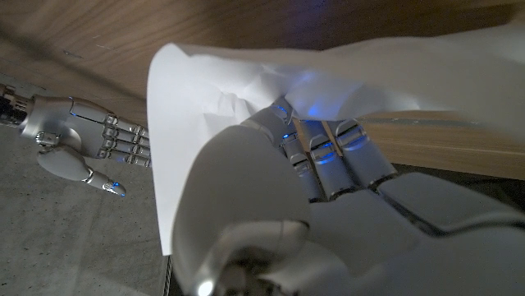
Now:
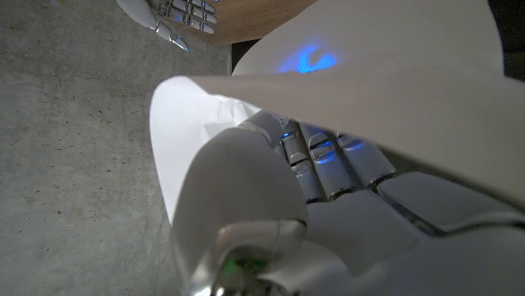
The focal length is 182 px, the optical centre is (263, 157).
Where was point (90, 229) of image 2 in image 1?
out of view
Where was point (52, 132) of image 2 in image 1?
out of view
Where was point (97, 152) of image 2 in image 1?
out of view
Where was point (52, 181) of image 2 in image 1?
out of view
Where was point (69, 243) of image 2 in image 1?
out of view
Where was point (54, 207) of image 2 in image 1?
out of view
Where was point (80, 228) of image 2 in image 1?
out of view
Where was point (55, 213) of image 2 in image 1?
out of view
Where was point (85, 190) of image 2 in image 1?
out of view
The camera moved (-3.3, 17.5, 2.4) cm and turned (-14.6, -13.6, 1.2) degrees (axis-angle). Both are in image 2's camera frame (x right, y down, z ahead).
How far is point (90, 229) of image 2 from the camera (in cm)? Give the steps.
Same point in image 1: out of view, so can't triangulate
Depth by eye: about 74.2 cm
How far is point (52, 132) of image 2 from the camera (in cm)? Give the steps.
Same point in image 1: out of view, so can't triangulate
Depth by eye: about 60.3 cm
